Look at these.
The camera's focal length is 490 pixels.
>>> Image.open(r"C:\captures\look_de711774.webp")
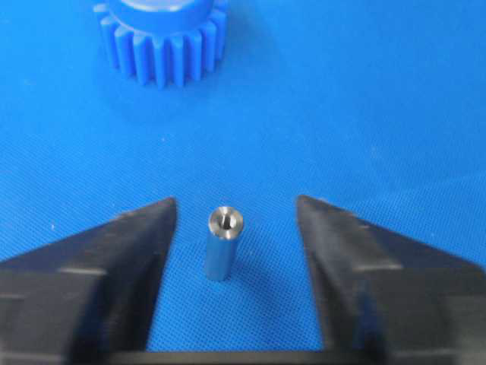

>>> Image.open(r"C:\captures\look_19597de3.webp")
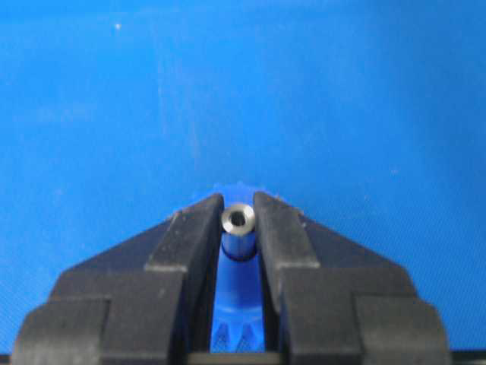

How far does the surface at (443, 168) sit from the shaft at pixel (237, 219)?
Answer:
~14.5 centimeters
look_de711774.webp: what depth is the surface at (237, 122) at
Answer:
~24.2 centimeters
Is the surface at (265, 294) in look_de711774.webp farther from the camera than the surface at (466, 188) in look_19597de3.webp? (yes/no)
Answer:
no
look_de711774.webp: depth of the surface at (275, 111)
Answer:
~24.8 centimeters
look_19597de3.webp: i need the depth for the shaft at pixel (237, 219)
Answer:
~14.7 centimeters
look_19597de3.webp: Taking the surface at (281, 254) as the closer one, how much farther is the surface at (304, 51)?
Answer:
~17.5 centimeters
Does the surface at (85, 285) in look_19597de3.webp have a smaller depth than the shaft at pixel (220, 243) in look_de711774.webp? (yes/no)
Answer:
yes
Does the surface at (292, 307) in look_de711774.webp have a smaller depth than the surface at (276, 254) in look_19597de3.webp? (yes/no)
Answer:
no
